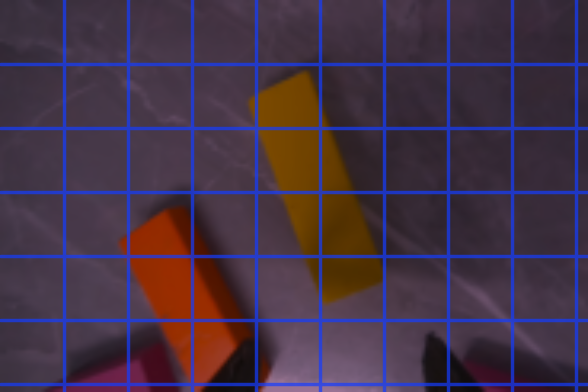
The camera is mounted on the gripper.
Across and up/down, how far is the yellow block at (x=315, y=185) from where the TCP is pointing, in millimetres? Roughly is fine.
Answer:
7 left, 37 up
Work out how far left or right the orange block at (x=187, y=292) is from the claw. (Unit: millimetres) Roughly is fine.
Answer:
68 left
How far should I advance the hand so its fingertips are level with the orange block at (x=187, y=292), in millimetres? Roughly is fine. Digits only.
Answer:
34
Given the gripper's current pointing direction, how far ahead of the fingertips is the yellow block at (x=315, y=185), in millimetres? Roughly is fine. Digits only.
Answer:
48
